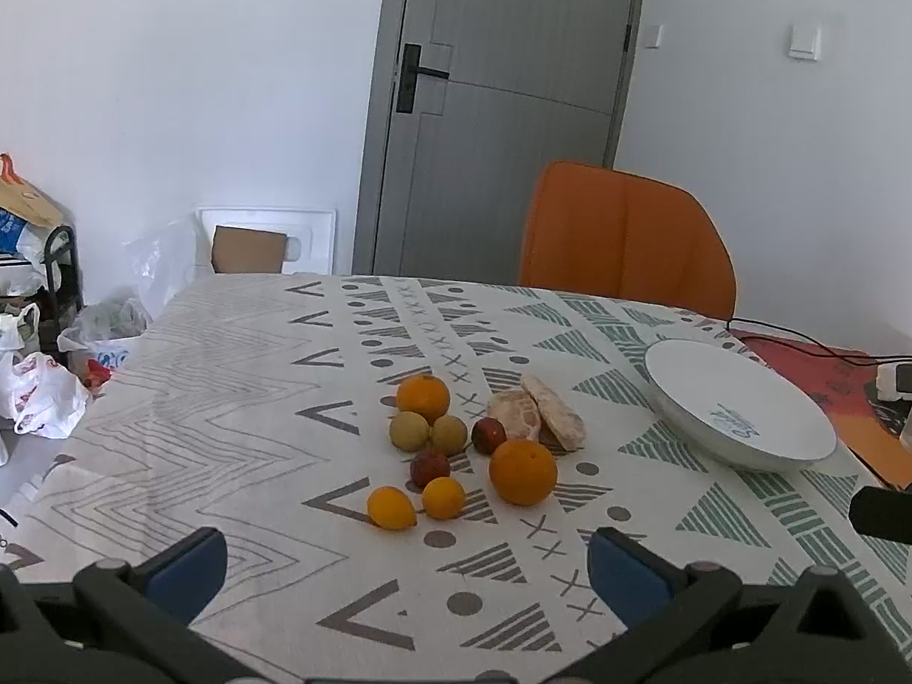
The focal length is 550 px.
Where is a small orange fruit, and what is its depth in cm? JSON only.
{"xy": [524, 474], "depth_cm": 32.3}
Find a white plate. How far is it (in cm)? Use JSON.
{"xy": [741, 410], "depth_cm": 47.6}
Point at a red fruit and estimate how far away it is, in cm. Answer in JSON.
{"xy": [487, 430], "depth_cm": 37.0}
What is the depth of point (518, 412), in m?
0.399
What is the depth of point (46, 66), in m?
1.261
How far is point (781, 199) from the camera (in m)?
1.028
